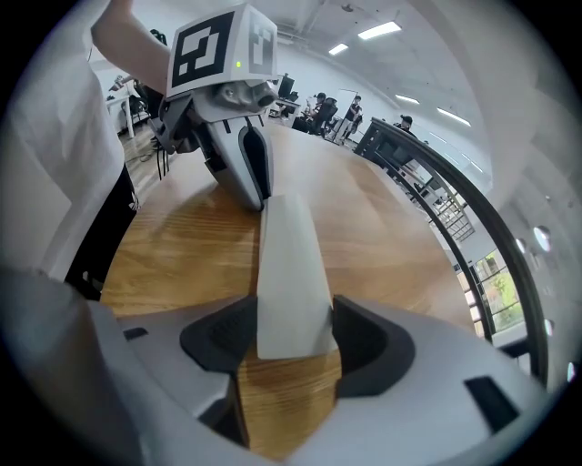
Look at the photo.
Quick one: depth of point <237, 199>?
About 14.1 cm.
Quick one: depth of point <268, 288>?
About 10.2 cm.
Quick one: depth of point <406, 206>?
About 42.5 cm.
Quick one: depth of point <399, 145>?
About 69.0 cm.
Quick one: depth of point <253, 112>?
About 12.3 cm.
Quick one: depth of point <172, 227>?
About 11.7 cm.
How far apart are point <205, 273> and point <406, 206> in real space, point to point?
Roughly 60.4 cm in a straight line.
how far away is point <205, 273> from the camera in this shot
About 10.6 cm from the camera.
